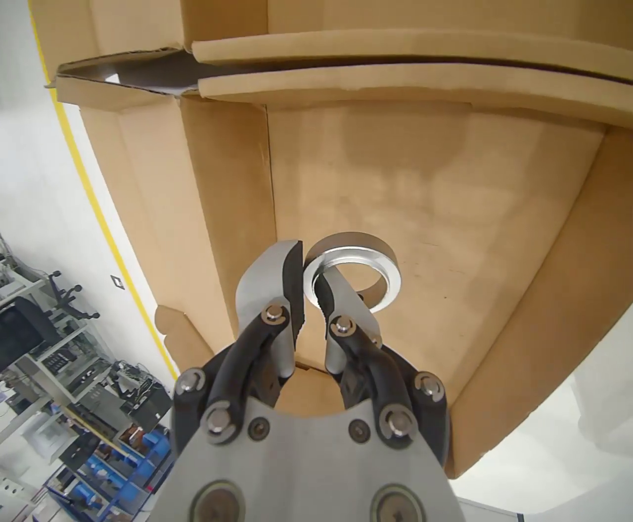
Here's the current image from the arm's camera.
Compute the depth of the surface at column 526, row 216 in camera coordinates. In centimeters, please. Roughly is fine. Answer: 14 cm
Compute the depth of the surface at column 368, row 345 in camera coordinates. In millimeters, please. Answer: 81 mm
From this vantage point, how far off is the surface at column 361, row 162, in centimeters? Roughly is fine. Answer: 16 cm
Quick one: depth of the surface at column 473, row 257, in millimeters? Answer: 166 mm
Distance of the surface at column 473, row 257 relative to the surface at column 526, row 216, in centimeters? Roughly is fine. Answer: 4 cm
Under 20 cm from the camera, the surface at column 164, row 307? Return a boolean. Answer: false
